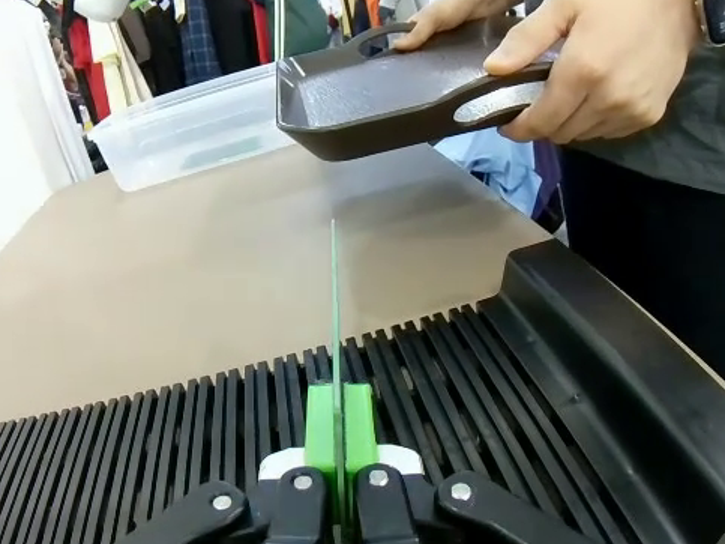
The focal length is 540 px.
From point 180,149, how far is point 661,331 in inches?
26.07

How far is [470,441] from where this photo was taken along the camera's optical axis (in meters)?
0.208

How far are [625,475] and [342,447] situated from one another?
0.374ft

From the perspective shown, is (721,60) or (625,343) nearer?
(625,343)

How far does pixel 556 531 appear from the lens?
0.311 feet

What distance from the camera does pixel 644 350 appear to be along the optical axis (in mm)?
190

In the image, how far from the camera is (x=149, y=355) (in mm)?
331

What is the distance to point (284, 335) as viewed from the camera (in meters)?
0.322

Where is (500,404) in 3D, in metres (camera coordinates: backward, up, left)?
(-0.224, -0.057, -0.060)

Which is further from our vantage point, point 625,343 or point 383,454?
point 625,343

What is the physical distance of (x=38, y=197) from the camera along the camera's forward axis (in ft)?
5.652

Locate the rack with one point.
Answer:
[300,404]

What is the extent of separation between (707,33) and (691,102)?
0.120 metres

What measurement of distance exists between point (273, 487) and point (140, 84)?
1.970m

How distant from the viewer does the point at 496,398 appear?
22.8 centimetres

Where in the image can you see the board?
(336, 298)

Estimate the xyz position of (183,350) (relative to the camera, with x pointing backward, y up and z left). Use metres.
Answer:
(-0.329, -0.050, 0.113)

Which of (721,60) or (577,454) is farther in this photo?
(721,60)

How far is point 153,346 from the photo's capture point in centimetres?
34.2
